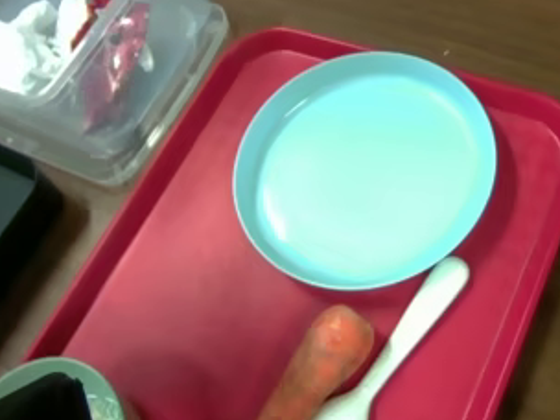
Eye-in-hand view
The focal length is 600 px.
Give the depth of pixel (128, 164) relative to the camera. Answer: roughly 49.7 cm
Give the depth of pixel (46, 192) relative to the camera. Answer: roughly 48.3 cm
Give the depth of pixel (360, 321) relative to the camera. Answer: roughly 35.2 cm
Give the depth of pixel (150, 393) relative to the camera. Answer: roughly 41.2 cm
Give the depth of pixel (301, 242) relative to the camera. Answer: roughly 41.6 cm
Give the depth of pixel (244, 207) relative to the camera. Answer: roughly 42.6 cm
